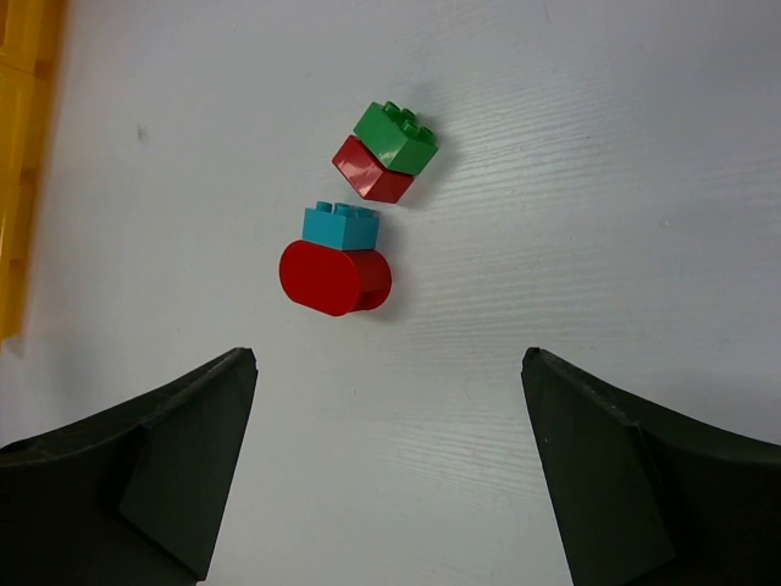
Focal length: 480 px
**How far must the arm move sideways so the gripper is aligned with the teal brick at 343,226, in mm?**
24mm left.

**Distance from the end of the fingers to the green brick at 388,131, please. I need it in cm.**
About 13.8cm.

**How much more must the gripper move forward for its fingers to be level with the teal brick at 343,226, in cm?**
About 11.7cm.

